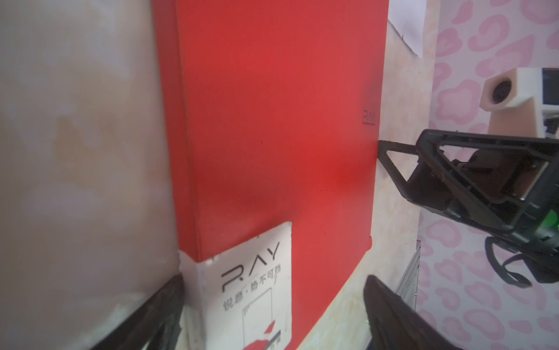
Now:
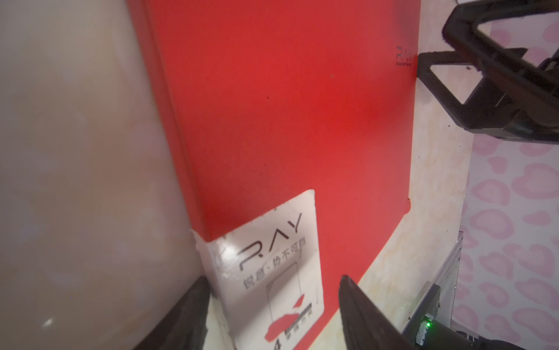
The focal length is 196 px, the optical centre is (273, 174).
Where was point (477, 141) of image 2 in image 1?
hidden
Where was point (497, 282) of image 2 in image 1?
[449, 286]
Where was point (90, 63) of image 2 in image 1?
out of view
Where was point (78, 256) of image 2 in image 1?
out of view
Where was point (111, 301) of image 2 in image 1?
out of view
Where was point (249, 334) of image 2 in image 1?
out of view
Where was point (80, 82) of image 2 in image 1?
out of view
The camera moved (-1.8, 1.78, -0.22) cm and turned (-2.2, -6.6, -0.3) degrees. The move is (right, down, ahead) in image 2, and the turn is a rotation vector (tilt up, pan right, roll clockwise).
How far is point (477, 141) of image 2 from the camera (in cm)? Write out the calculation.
In image 1: hidden, so can't triangulate
Depth by eye ≈ 46.2 cm
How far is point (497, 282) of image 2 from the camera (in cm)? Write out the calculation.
In image 1: (449, 286)
Lens distortion: small, but non-square pixels can throw off triangulation
Depth by eye ≈ 48.7 cm
